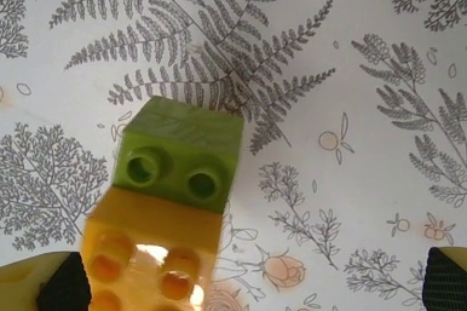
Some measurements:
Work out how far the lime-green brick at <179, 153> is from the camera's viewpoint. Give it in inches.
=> 5.8
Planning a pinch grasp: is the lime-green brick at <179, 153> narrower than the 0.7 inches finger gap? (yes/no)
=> no
